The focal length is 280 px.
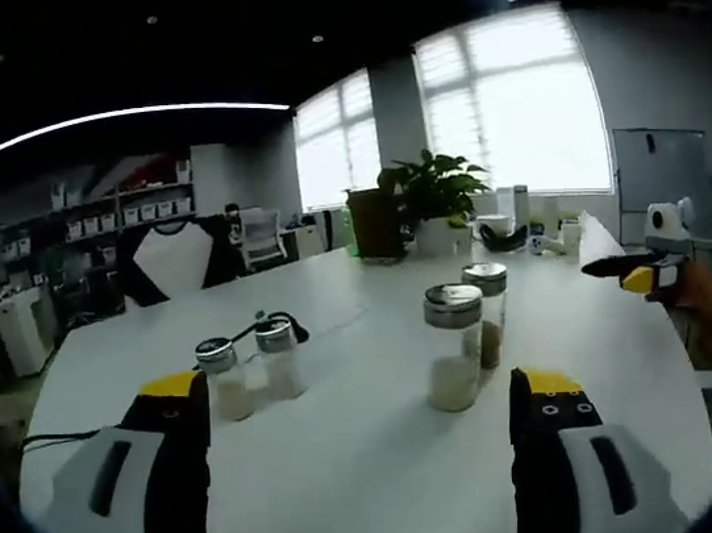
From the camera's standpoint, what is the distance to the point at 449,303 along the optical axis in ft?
0.715

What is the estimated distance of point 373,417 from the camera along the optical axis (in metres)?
0.256

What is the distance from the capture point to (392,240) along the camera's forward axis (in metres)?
0.988

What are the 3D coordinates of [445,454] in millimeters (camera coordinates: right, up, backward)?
(76, -165, -191)

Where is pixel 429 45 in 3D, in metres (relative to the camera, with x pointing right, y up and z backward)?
(0.770, 2.313, -2.150)

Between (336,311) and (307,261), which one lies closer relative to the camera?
(336,311)

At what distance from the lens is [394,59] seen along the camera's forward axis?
96.90 inches

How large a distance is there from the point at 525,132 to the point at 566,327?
226.1 cm

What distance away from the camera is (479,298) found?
22.0cm

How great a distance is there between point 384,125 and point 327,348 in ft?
9.806

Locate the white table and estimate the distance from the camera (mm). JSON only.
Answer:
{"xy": [366, 467], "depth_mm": 192}

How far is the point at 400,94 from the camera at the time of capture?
256.7 cm

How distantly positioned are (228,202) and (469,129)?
13.797ft

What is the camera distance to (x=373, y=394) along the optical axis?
0.970 feet

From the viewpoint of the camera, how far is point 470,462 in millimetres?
175

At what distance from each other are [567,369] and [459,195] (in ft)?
2.453

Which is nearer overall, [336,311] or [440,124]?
[336,311]
